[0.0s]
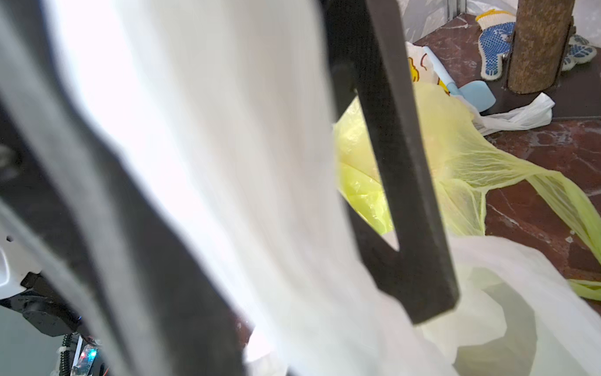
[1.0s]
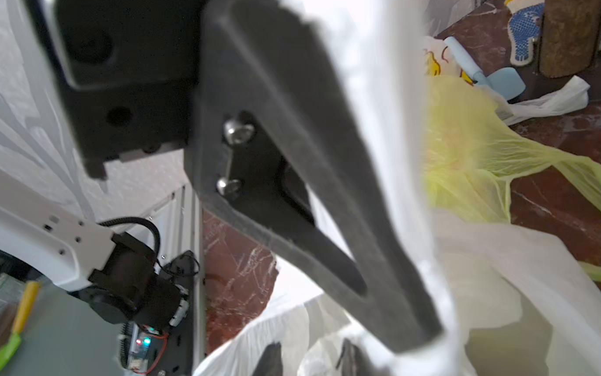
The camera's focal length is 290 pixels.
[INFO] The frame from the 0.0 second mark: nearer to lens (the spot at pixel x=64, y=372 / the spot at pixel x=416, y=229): spot at pixel x=416, y=229
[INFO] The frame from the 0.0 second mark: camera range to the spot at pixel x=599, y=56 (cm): 39.7
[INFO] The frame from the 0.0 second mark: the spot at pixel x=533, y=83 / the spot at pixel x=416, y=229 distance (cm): 44.9
